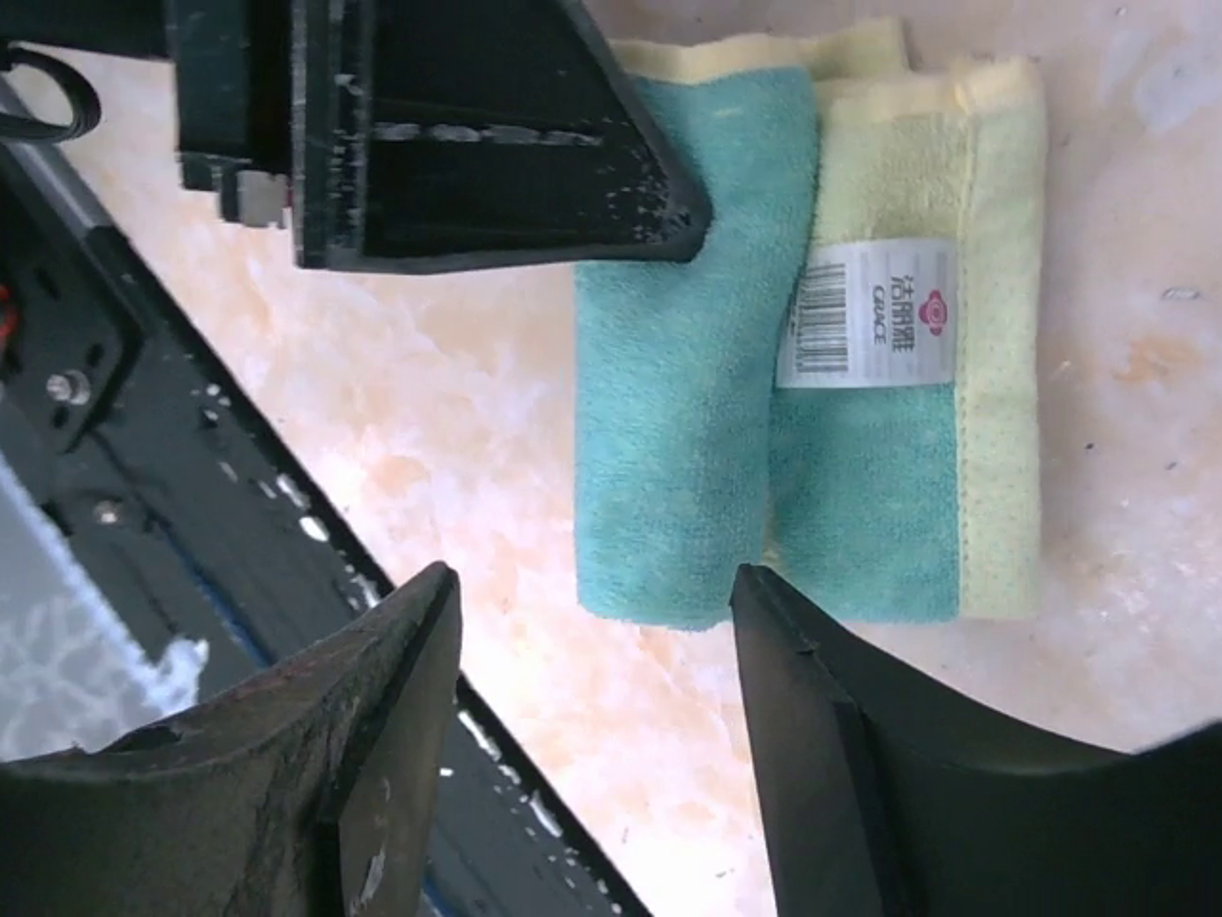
The actual length of the towel at (907, 459) is close to 11.9 cm.
The depth at the barcode label at (869, 335) is 17.3 cm.
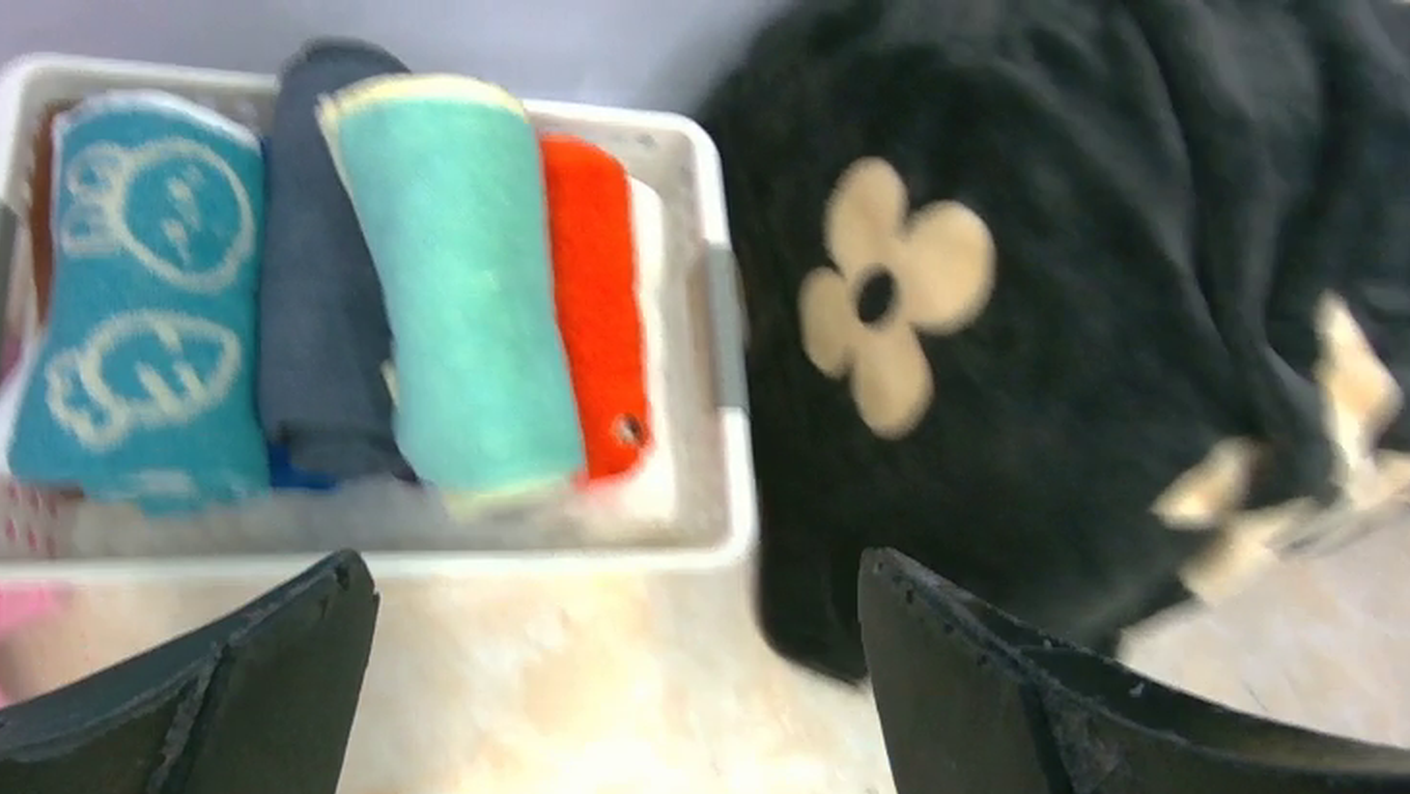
The actual length of the half-rolled teal towel at (427, 134) is close to 13.6 cm.
The depth at the half-rolled teal towel at (427, 134) is 25.5 cm.
